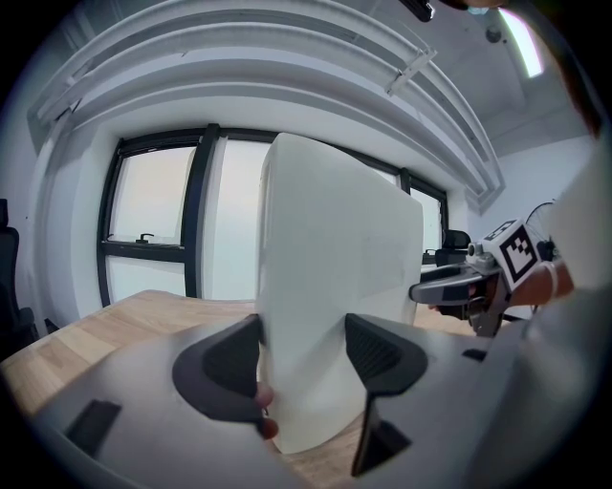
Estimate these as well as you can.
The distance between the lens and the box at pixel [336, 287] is 3.8 in.
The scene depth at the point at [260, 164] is 36.8 in.
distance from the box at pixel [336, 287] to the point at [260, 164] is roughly 42.6 in
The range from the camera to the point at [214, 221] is 34.1 in.
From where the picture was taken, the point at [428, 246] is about 53.2 in away.
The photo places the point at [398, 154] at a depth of 38.9 in.
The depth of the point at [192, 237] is 29.0 in.
